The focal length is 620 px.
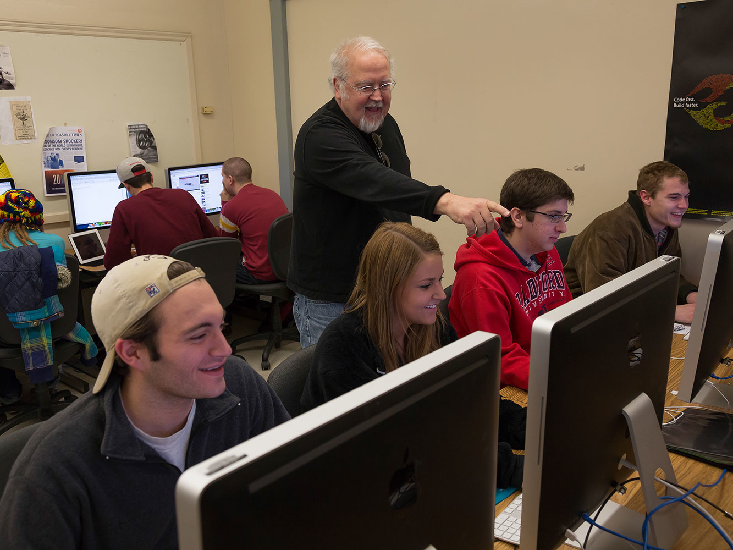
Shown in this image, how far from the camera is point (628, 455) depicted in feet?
3.44

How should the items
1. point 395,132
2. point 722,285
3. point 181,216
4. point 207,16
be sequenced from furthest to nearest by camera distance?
point 207,16 → point 181,216 → point 395,132 → point 722,285

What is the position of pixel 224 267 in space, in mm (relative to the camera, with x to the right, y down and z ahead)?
(-788, -41, 3430)

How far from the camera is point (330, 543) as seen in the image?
57 cm

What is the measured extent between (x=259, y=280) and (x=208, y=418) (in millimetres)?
2829

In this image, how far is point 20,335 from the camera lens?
2.81m

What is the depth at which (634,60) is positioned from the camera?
111 inches

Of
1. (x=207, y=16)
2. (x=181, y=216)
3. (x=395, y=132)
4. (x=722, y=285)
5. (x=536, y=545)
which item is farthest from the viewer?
(x=207, y=16)

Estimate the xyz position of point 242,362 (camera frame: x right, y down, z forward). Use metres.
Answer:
(-0.24, 0.17, 1.22)

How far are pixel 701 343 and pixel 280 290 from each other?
8.97 ft

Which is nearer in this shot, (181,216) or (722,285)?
(722,285)

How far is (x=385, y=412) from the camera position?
60 cm

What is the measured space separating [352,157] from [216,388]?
880 millimetres

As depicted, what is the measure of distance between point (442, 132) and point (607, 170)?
0.95 m

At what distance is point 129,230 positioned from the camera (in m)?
3.41

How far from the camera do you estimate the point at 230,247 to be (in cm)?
340

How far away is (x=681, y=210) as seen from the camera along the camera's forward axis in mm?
2540

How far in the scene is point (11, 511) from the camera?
87cm

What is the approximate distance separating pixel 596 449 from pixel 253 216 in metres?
3.15

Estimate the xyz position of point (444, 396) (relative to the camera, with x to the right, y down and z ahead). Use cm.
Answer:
(8, 13, 68)

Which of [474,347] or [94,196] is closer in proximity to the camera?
[474,347]

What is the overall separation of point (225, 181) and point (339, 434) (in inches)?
147

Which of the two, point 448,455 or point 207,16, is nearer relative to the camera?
point 448,455
